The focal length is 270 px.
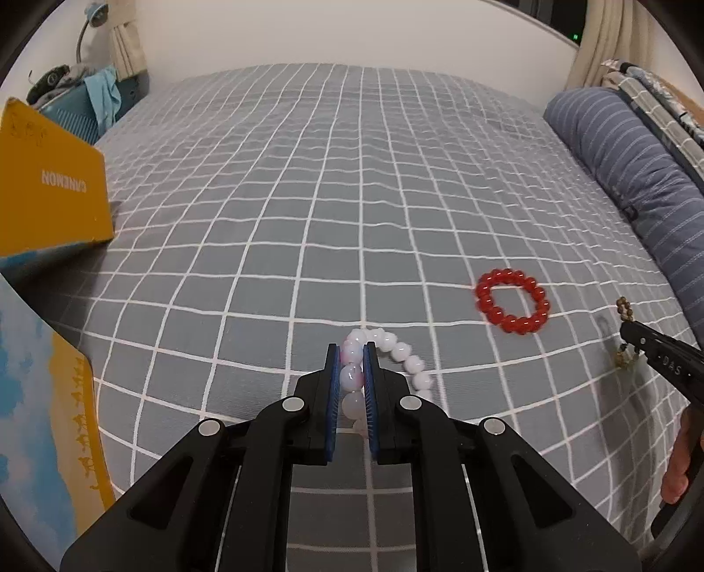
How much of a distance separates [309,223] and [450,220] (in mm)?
150

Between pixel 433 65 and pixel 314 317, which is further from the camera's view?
pixel 433 65

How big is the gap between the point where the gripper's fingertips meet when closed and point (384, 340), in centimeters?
4.3

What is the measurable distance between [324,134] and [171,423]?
0.440m

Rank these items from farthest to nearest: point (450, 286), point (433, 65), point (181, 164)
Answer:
1. point (433, 65)
2. point (181, 164)
3. point (450, 286)

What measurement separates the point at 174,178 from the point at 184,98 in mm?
519

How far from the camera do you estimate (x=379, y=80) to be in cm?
59.4

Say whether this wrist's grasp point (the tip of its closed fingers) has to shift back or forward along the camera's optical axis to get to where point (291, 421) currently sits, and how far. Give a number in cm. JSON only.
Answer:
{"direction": "back", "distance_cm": 6.3}

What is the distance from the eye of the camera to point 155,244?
0.223 m

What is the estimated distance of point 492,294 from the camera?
21.1cm

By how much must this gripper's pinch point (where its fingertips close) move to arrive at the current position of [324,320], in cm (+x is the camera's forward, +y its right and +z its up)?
(5.3, -1.8, 1.4)

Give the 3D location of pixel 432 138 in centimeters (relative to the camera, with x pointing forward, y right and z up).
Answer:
(42.7, 15.2, 27.8)

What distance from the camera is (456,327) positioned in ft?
0.612

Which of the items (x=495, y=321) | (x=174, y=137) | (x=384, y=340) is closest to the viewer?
(x=384, y=340)

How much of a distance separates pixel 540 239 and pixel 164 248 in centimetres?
42.6

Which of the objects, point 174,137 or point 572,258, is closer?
point 572,258

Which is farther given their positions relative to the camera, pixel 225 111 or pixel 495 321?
pixel 225 111

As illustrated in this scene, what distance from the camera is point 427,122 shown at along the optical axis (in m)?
0.477

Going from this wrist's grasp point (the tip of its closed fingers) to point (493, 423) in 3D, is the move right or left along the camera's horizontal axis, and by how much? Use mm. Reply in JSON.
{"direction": "right", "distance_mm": 40}

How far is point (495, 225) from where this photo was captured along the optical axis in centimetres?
27.9

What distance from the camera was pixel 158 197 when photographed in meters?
0.280

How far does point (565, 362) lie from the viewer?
6.57 inches

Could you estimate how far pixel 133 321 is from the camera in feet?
0.533

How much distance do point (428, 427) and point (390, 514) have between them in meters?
0.094

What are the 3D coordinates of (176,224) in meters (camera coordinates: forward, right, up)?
(0.243, -0.187, 0.070)

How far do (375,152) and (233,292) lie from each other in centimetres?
29.4

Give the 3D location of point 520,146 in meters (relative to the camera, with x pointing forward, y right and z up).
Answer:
(0.490, 0.410, 0.344)
